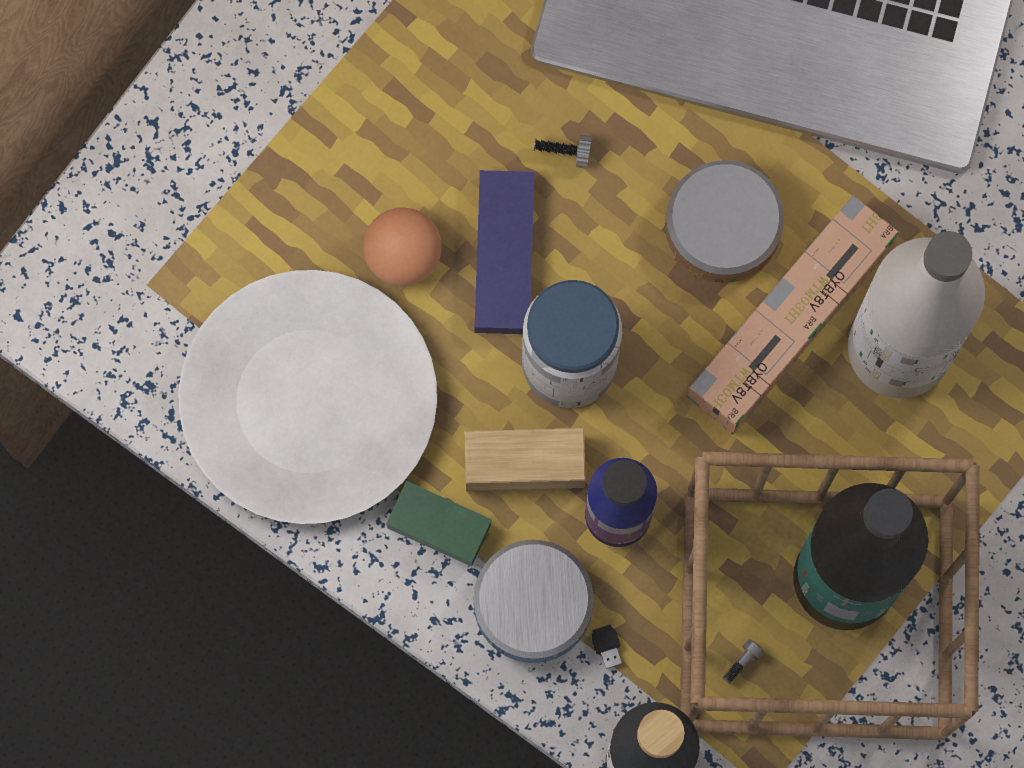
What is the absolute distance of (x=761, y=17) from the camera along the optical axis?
2.742 meters

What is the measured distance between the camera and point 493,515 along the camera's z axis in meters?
2.682

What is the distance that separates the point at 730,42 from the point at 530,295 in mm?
242

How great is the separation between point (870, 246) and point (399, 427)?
363 mm

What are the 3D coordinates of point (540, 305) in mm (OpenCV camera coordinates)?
(20, -54, 2573)

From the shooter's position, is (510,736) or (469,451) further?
(510,736)

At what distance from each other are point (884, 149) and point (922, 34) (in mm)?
92

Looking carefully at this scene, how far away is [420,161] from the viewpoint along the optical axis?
107.56 inches

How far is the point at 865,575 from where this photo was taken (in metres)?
2.465

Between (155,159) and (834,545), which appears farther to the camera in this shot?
(155,159)

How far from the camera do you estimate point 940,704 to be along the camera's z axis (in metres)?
2.498

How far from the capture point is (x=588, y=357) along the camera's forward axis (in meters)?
2.566

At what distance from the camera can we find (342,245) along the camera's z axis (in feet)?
8.923

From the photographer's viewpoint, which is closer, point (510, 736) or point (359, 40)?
point (359, 40)

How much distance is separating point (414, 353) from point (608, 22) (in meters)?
0.287

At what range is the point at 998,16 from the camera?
2.742m

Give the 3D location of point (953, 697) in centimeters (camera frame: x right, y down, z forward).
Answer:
(31.5, 22.4, 265.9)
